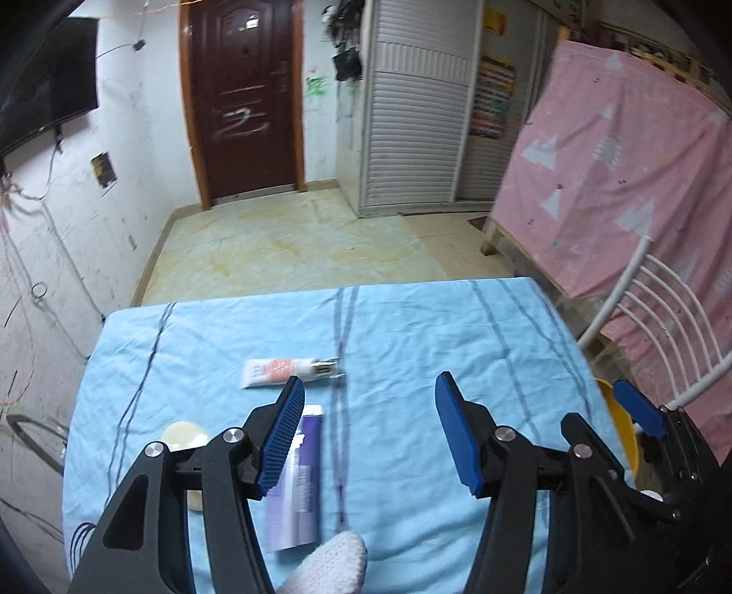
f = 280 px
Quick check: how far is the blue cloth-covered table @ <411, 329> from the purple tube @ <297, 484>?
They're about 0.6 ft apart.
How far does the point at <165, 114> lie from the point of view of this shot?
About 4.2 ft.
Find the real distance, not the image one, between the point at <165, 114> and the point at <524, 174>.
roughly 8.0 ft
